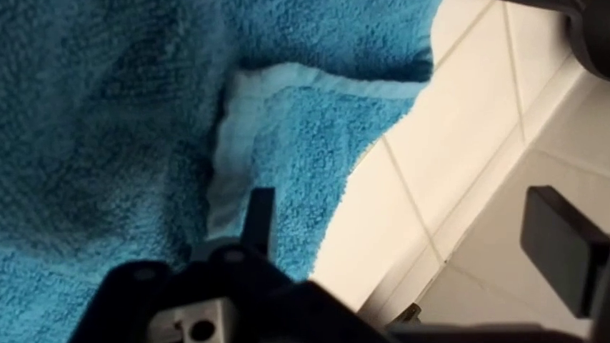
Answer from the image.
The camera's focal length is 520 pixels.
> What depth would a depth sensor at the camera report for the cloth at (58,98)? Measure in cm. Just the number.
12.4
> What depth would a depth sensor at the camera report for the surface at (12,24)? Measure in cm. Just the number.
11.0
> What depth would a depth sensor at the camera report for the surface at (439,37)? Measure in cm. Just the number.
25.8
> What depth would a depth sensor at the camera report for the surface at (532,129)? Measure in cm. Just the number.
37.8
